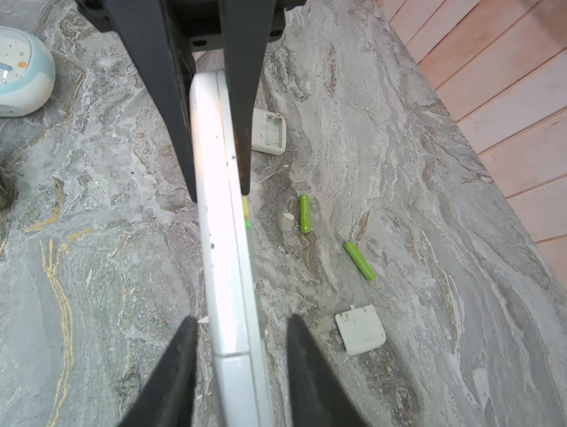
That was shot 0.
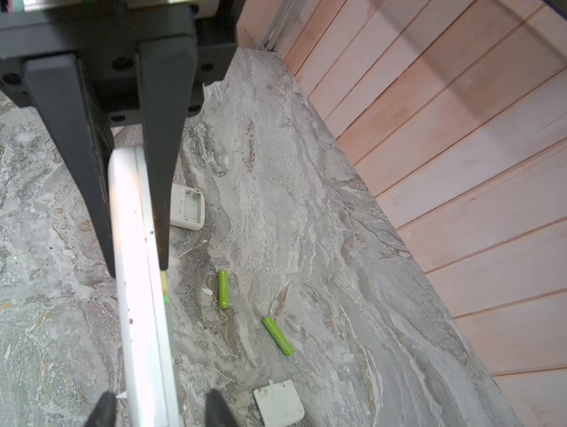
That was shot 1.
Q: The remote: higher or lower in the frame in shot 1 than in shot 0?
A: Lower
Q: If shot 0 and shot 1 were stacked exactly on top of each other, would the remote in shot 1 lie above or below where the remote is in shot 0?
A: Below
